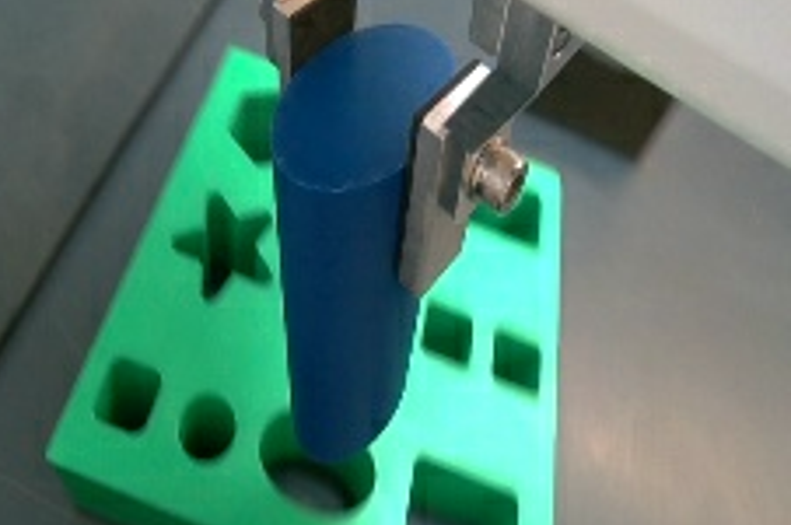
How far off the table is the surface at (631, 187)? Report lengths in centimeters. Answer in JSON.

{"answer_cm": 0.0}

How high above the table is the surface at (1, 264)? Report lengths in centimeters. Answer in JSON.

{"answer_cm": 1.9}

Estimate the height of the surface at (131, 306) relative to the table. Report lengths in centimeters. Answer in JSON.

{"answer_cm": 5.0}

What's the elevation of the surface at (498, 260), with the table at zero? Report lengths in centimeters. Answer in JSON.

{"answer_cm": 5.0}

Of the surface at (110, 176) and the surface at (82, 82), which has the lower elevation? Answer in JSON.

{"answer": "surface at (110, 176)"}

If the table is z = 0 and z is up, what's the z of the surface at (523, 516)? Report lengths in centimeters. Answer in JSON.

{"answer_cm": 5.0}

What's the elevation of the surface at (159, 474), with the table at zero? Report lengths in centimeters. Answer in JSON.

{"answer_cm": 5.0}

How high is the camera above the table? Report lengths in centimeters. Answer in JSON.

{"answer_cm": 29.5}

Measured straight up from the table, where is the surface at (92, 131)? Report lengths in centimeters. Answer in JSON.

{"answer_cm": 1.7}

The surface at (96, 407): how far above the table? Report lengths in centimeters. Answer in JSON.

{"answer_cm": 4.6}

